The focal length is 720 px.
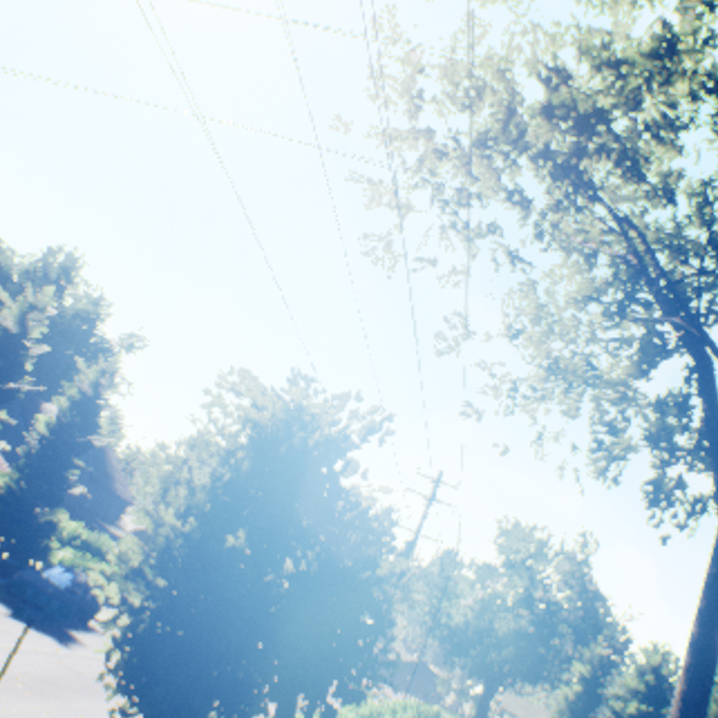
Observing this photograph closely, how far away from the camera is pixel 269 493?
8416mm

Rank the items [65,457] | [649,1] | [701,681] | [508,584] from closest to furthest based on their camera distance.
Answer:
[701,681]
[649,1]
[65,457]
[508,584]

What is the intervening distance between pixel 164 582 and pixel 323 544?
6.65 ft

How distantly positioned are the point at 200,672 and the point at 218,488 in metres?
2.07

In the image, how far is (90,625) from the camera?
93.8 feet

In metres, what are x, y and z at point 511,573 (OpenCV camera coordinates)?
(15.89, 22.80, 76.43)

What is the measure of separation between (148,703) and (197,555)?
62.8 inches

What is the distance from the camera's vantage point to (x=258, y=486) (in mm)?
8418

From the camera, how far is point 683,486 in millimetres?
17157

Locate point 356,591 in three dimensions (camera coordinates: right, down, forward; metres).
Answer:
(-0.04, 2.47, 7.58)

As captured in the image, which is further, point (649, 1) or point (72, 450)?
point (72, 450)

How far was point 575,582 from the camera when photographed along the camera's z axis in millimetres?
79292

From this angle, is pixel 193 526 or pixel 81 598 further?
pixel 81 598

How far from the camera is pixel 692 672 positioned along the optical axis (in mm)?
12638

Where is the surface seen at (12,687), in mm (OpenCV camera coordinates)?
(-7243, 6859, 14648)

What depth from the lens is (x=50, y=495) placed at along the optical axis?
3142cm

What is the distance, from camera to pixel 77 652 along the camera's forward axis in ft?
71.1

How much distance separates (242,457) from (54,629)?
1925 cm

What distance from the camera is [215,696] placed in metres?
7.77

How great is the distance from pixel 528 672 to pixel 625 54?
76.0 metres

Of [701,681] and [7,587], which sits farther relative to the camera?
[7,587]

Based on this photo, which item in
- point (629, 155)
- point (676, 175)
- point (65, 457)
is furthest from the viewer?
point (65, 457)

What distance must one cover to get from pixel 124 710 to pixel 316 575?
253 cm
